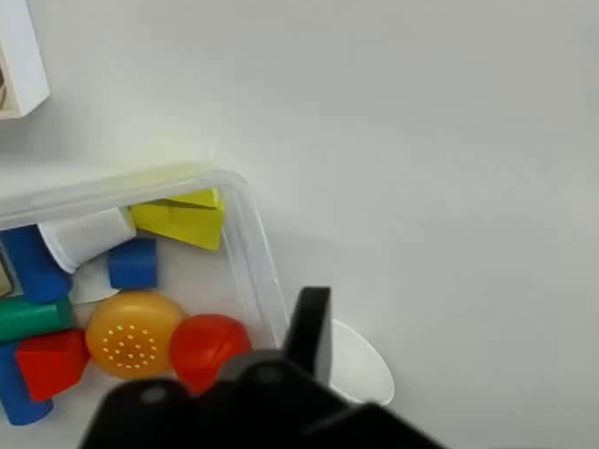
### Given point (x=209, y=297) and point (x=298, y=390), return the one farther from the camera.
point (x=209, y=297)

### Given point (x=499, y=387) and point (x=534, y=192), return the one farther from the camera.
point (x=499, y=387)

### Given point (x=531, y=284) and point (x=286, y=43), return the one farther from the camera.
point (x=531, y=284)

